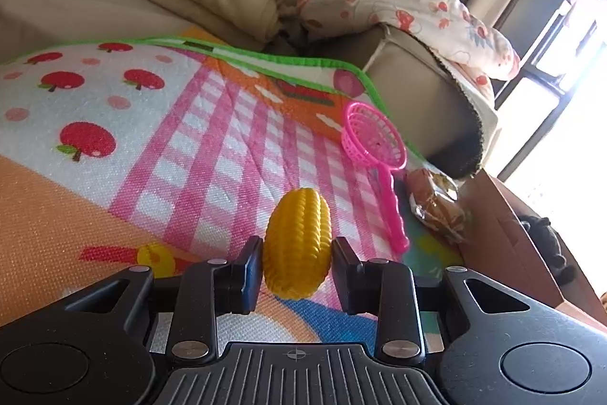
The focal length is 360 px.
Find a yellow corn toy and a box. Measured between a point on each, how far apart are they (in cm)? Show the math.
Yellow corn toy: at (298, 235), depth: about 13.2 cm
Box: at (499, 248), depth: about 28.0 cm
Offset across the image: about 19.2 cm
Depth offset = 28.0 - 13.2 = 14.8 cm
Straight-line distance = sqrt(offset across the image^2 + depth offset^2) = sqrt(19.2^2 + 14.8^2) = 24.2 cm
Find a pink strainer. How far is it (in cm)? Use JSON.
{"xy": [369, 131], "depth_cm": 36.0}
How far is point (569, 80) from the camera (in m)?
2.19
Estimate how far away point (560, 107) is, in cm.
224.2
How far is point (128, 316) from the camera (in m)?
0.07
